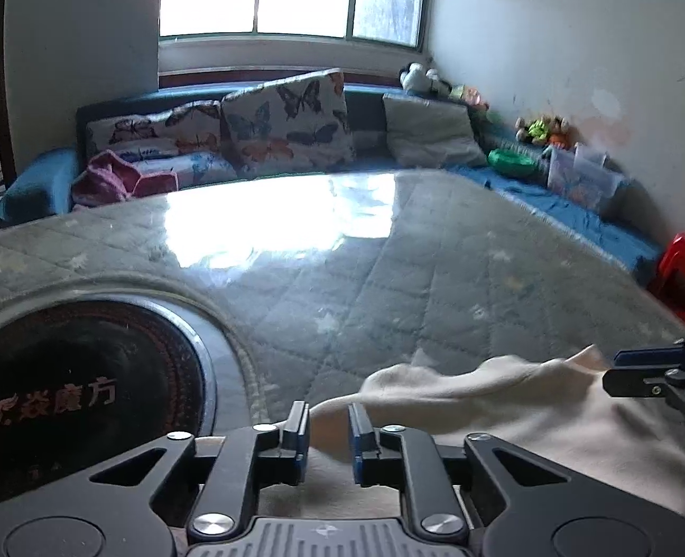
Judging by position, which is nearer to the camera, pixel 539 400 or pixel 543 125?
pixel 539 400

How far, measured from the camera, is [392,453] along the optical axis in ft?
0.349

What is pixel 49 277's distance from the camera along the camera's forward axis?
0.297 m

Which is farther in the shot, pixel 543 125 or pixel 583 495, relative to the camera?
pixel 543 125

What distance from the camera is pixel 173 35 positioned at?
6.474 ft

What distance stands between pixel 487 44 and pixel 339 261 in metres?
2.671

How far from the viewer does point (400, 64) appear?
2.665 m

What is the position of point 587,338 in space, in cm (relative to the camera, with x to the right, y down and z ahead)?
(21.8, 4.8, 29.6)

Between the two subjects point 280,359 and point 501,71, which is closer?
point 280,359

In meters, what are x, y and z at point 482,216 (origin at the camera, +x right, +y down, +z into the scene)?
(0.192, -0.089, 0.514)

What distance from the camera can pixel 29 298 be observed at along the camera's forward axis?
0.269 meters

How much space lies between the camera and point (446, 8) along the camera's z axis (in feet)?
7.916

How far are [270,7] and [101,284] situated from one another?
2.648m

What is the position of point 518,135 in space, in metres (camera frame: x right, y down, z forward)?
(1.036, -0.862, 2.039)

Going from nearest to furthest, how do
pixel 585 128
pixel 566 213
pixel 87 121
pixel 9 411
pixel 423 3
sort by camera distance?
1. pixel 9 411
2. pixel 87 121
3. pixel 566 213
4. pixel 585 128
5. pixel 423 3

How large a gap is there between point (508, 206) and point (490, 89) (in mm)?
2263

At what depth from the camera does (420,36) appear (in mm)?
2704

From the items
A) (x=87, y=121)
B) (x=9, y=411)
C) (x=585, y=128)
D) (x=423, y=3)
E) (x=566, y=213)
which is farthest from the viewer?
(x=423, y=3)

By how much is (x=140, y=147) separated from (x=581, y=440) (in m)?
1.690

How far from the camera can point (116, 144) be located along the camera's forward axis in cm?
136.6

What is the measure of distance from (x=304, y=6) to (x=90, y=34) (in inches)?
60.87

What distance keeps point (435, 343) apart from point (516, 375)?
7.0 centimetres

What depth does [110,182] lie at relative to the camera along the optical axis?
44.75 inches
